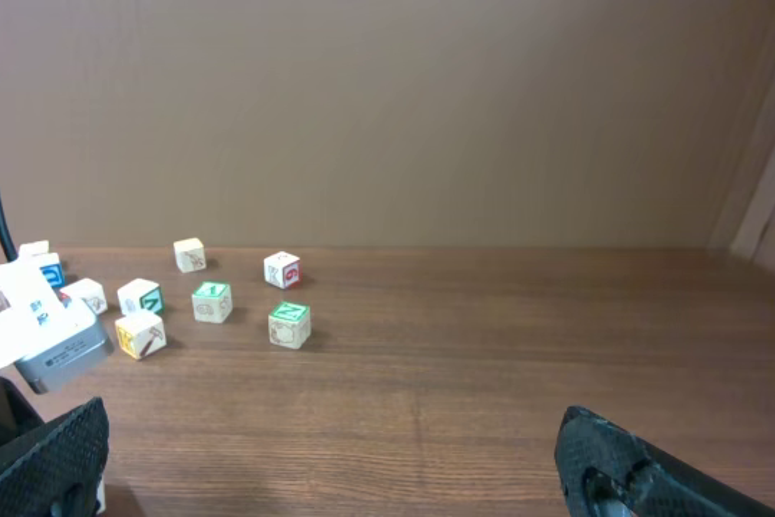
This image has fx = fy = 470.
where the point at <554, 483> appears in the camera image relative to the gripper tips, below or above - Below.
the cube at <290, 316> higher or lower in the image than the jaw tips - Higher.
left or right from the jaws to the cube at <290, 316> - Left.
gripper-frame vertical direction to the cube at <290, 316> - Down.
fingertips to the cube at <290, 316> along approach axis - 11.5 in.
